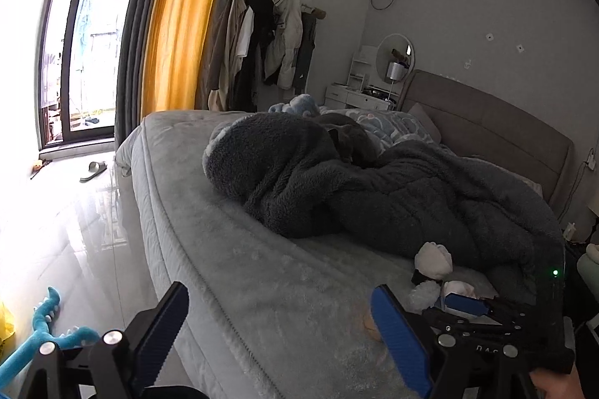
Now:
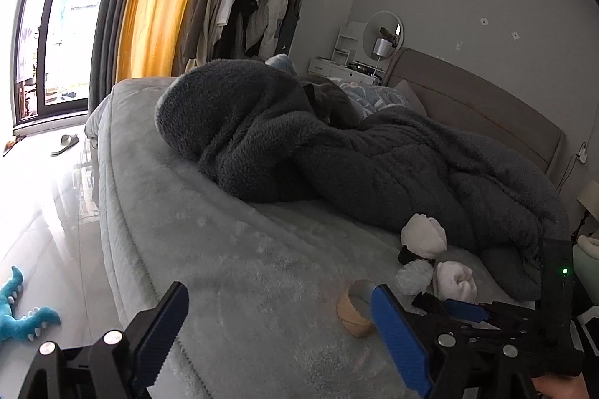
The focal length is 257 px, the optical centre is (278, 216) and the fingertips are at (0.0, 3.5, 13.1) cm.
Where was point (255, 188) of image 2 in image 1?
[295, 227]
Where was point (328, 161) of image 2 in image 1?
[353, 203]
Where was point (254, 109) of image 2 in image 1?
[292, 160]
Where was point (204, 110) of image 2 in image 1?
[250, 161]
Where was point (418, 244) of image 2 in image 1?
[428, 268]
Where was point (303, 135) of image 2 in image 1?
[334, 184]
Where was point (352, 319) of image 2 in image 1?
[373, 327]
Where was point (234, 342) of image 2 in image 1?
[290, 346]
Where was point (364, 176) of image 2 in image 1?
[383, 213]
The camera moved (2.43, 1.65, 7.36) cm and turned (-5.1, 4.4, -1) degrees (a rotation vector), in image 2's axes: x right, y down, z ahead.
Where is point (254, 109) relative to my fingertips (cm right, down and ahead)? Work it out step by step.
Match in image 1: (292, 160)
Lens distortion: too large to triangulate
Depth by eye: about 31.8 cm
Right of the camera: about -3.2 cm
Down from the camera: about -14.1 cm
Offset = (right, down, depth) - fingertips = (-3.2, -14.1, 31.8) - (0.0, 3.5, 13.1) = (-3.2, -17.6, 18.7) cm
Between the fingers? no
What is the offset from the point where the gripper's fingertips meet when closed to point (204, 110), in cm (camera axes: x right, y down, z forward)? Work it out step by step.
Match in image 1: (250, 161)
Lens distortion: too large to triangulate
Depth by eye: about 30.4 cm
Right of the camera: about -9.6 cm
Down from the camera: about -13.7 cm
Offset = (right, down, depth) - fingertips = (-9.6, -13.7, 30.4) - (0.0, 3.5, 13.1) = (-9.6, -17.2, 17.3) cm
Between the fingers? no
